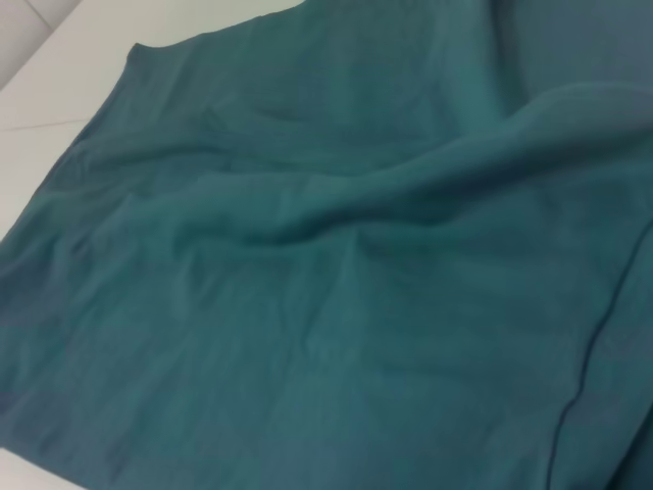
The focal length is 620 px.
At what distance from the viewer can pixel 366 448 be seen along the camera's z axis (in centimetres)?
25.2

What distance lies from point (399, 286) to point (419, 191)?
59mm

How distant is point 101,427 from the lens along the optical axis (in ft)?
1.086

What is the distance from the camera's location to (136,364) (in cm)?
35.0

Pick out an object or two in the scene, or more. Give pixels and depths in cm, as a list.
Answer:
- shirt (327, 264): 33.1 cm

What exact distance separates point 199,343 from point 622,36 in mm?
287

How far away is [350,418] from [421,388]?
3.3cm

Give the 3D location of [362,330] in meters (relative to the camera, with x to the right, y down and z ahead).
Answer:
(0.014, 0.038, 0.289)

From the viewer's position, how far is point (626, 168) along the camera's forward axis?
0.284m

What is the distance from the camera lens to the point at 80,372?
14.52 inches

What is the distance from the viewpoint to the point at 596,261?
10.24 inches

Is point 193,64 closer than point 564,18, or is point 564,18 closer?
point 564,18

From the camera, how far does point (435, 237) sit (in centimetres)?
30.9

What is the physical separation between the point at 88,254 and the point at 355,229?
0.219 m

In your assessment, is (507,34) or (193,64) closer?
(507,34)

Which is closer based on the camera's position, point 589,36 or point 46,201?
point 589,36

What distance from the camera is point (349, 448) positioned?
25.5 cm

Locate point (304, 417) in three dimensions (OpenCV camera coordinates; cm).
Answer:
(-1.2, 7.5, 27.5)
